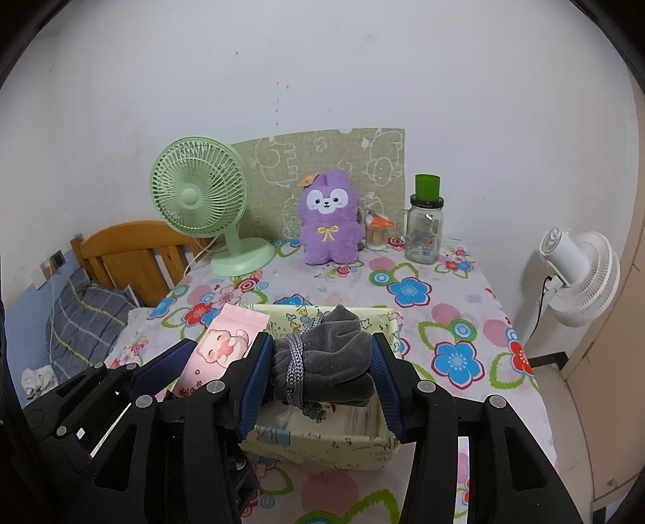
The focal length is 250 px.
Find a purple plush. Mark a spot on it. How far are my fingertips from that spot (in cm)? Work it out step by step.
Where the fingertips would meet: pixel (322, 344), depth ≈ 12.9 cm
Purple plush: pixel (332, 233), depth ≈ 51.8 cm
Ahead = object depth − fingertip depth = 51.8 − 12.9 = 38.9 cm
Right of the fingertips ≈ 2.5 cm
Down from the fingertips ≈ -12.6 cm
Straight-line distance = √(ahead² + right² + down²) = √(38.9² + 2.5² + (-12.6)²) = 41.0 cm
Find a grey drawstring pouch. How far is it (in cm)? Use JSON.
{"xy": [321, 364], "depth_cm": 10.8}
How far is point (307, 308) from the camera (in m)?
0.28
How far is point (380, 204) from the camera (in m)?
0.60
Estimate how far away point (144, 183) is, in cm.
63.2
